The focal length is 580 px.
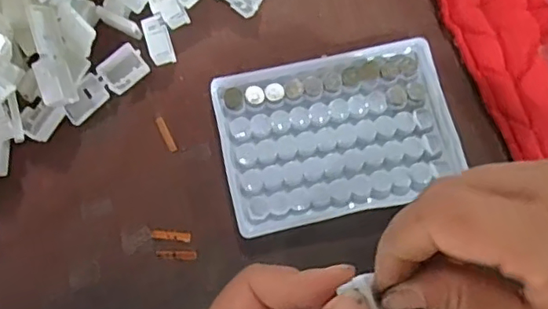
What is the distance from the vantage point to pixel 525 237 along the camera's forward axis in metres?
0.185

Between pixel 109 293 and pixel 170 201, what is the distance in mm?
59

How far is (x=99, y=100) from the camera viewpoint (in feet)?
1.105

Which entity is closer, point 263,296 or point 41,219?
point 263,296

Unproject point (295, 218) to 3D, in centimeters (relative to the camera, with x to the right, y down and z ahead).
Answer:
(1.2, 3.6, 32.3)

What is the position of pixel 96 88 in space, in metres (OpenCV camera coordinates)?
(-0.105, -0.039, 0.336)

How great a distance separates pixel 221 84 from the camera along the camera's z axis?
33.9 cm

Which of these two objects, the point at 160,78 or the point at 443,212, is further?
the point at 160,78

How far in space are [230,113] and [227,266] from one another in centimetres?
8.7

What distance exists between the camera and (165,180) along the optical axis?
0.328 m

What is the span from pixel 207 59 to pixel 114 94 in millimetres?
59

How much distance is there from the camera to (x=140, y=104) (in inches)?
13.33

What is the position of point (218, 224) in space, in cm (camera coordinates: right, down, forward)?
(-3.1, 3.9, 32.2)

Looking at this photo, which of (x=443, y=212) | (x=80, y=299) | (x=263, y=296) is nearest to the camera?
(x=443, y=212)

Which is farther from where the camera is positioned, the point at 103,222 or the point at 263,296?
the point at 103,222

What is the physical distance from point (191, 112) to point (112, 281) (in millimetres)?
105

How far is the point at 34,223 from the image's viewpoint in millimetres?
317

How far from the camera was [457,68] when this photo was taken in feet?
1.167

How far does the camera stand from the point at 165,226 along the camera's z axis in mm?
321

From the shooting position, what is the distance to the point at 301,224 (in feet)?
1.059

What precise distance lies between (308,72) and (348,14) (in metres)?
0.049

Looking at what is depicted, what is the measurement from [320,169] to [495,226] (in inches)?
5.86

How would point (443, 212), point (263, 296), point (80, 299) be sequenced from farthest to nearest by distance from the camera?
point (80, 299) > point (263, 296) > point (443, 212)
